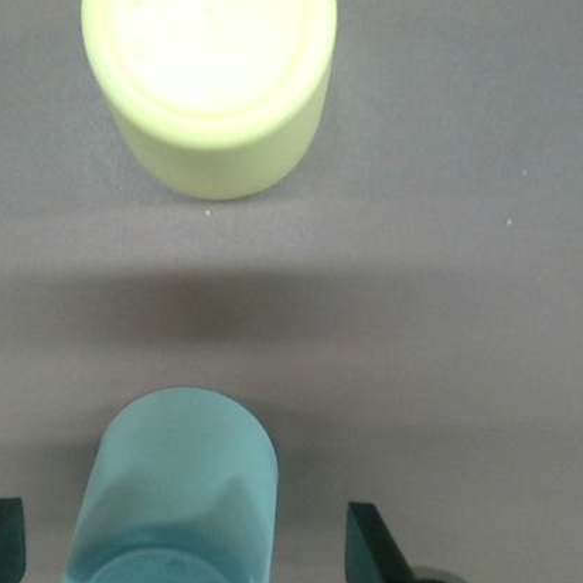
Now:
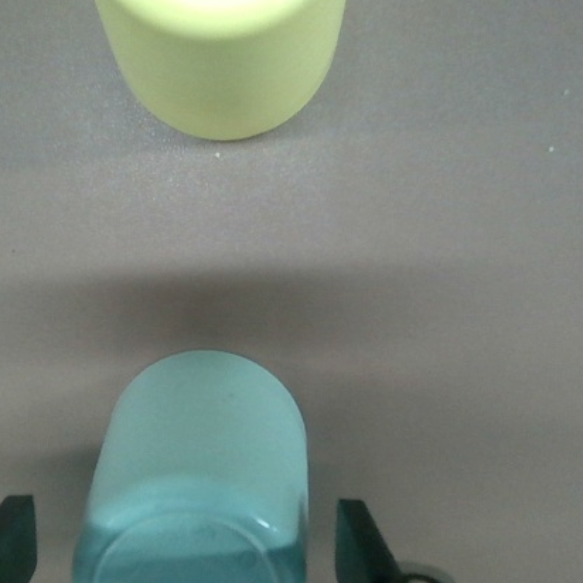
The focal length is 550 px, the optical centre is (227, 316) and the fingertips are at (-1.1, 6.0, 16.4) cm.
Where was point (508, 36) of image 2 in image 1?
[474, 120]
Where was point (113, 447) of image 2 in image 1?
[102, 476]
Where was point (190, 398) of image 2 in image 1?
[175, 438]
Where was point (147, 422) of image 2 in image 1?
[134, 459]
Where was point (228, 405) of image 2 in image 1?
[209, 447]
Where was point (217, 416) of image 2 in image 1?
[197, 458]
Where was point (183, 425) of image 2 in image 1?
[165, 465]
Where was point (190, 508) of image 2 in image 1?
[166, 545]
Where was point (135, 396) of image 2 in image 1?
[124, 429]
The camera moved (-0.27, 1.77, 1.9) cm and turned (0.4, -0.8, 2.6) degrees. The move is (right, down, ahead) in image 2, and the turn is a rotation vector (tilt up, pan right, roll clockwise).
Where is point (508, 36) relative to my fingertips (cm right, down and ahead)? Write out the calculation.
Same point in image 1: (474, 120)
Lens distortion: small
Corrected for the turn = (474, 120) rotated by (-0.4, 0.8, -2.6) degrees = (474, 112)
Disparity in y = 112 - 36 = 76 px
Pixels from centre = 112 - 316 = -204 px
Depth = (focal length * move down - pixels from centre * move ahead) / disparity = (550 * 1.77 - (-204) * 1.9) / 76 = (973.5 - (-387.6)) / 76 = 1361.1 / 76 = 17.9 cm
Right of the camera: about 9.3 cm
Down from the camera: about -9.3 cm
Offset = (right, down, depth) - fingertips = (9.3, -9.3, 17.9) - (-1.1, 6.0, 16.4) = (10.4, -15.3, 1.5) cm
Would closing now pinch that exact spot? no
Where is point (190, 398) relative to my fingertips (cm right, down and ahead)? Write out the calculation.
Same point in image 1: (175, 438)
Lens distortion: small
Corrected for the turn = (175, 438) rotated by (-0.4, 0.8, -2.6) degrees = (188, 444)
Disparity in y = 444 - 398 = 46 px
Pixels from centre = 444 - 316 = 128 px
Depth = (focal length * move down - pixels from centre * move ahead) / disparity = (550 * 1.77 - 128 * 1.9) / 46 = (973.5 - 243.2) / 46 = 730.3 / 46 = 15.9 cm
Right of the camera = (x - centre x) * depth / focal length = (190 - 227) * 15.9 / 550 = -1.1 cm
Down from the camera = (y - centre y) * depth / focal length = (398 - 316) * 15.9 / 550 = 2.4 cm
Offset = (right, down, depth) - fingertips = (-1.1, 2.4, 15.9) - (-1.1, 6.0, 16.4) = (0.0, -3.6, -0.5) cm
Would closing now pinch that exact spot? no
